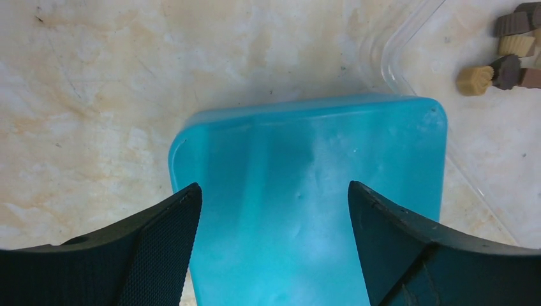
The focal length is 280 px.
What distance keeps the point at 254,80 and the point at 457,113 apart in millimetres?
198

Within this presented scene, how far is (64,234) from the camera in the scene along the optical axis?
21.5cm

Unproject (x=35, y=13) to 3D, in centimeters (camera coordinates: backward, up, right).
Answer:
(-17.7, 9.1, -15.5)

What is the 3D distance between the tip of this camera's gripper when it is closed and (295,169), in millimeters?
28

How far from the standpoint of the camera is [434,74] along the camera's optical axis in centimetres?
24.7

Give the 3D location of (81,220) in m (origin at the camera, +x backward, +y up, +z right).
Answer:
(-0.215, -0.054, -0.153)

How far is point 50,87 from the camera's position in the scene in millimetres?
188

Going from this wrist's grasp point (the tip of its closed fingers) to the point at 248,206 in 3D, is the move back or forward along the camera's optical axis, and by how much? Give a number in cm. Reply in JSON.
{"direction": "forward", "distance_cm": 2.3}

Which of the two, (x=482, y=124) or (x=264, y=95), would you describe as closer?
(x=264, y=95)

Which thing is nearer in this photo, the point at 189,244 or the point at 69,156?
the point at 189,244

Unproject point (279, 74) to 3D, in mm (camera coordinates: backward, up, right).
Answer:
(-218, 62, 3)

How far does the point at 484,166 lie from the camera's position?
0.938 ft

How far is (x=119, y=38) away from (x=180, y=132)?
91 mm

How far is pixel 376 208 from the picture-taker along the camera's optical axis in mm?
107

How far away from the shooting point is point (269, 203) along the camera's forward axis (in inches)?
6.87

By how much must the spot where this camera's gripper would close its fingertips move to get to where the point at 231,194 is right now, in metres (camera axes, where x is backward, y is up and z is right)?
(-0.019, -0.006, -0.027)

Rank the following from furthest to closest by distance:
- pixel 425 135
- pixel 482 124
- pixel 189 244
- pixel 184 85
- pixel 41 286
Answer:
pixel 482 124 > pixel 184 85 > pixel 425 135 > pixel 189 244 > pixel 41 286

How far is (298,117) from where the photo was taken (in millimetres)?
166

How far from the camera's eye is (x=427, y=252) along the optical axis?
0.235 feet

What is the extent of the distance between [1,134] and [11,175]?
1.20 inches

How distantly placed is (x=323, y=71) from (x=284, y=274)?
0.520ft

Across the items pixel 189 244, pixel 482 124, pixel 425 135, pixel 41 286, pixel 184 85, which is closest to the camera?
pixel 41 286

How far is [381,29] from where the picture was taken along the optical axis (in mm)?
226

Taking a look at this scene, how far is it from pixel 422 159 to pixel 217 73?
15.9 centimetres

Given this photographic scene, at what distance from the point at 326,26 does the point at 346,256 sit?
0.175m

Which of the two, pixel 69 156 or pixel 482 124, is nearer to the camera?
pixel 69 156

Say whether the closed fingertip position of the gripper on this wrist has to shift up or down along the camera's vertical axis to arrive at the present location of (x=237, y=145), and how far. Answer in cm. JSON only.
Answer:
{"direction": "up", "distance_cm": 2.4}
